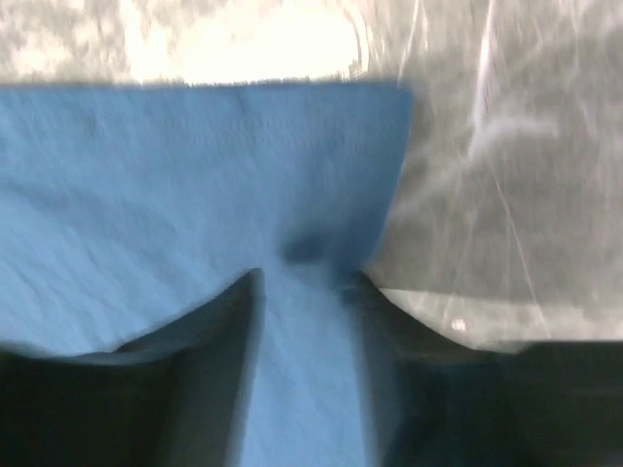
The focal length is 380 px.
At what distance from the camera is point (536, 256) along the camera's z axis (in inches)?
4.83

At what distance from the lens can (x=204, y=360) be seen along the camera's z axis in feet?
0.24

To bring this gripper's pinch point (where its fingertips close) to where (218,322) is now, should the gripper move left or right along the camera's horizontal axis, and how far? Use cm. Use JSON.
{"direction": "left", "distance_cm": 1.9}

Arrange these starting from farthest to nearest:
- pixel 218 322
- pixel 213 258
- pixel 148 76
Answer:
pixel 213 258, pixel 148 76, pixel 218 322

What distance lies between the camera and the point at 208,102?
13.4 centimetres

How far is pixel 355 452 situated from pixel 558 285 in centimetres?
14.9

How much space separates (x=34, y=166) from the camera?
0.18 m

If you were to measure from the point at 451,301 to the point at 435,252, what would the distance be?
0.02 meters

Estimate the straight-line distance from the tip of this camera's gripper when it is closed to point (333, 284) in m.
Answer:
0.01

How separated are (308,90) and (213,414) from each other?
0.09 metres

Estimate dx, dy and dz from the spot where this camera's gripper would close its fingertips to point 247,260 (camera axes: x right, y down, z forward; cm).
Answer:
(-2.6, -0.6, 1.7)

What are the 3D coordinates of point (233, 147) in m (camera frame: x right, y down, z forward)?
(-0.031, -0.031, 0.140)

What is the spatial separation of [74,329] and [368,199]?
0.752 feet

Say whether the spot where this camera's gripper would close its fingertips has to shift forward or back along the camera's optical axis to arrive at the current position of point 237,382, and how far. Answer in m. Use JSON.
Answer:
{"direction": "back", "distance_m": 0.049}

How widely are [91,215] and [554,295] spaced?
0.20 meters

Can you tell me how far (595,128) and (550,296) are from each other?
57mm

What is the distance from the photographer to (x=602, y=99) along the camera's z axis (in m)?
0.10

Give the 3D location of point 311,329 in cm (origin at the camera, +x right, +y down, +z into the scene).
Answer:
(-0.4, 4.4, 17.4)

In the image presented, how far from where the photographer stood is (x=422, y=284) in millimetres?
143

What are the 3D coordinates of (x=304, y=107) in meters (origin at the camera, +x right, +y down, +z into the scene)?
(-0.005, -0.040, 0.123)

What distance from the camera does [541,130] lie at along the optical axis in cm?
10.5

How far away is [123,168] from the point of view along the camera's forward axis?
0.16 meters

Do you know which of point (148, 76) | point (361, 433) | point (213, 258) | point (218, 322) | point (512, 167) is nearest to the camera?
point (218, 322)

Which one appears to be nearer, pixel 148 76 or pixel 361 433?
pixel 148 76

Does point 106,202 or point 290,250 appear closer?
point 290,250

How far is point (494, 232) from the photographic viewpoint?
4.86 inches
